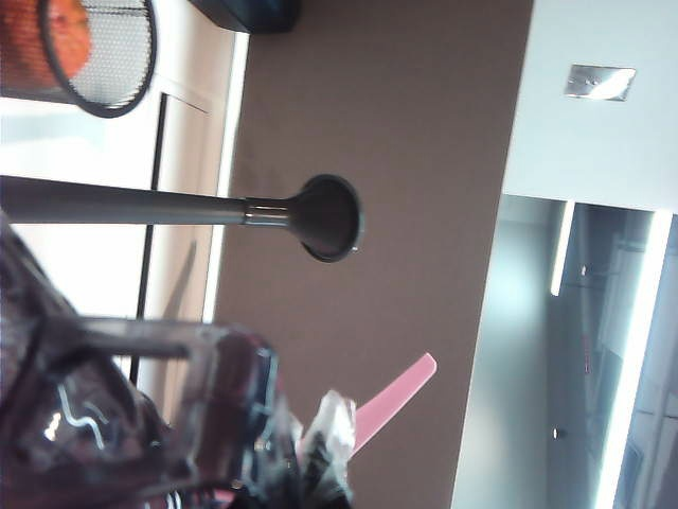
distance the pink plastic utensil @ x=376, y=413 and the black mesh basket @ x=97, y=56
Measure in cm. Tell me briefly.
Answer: roughly 32.3 centimetres
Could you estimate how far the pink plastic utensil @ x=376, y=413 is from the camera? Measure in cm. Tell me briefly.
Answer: Roughly 39.8 centimetres.
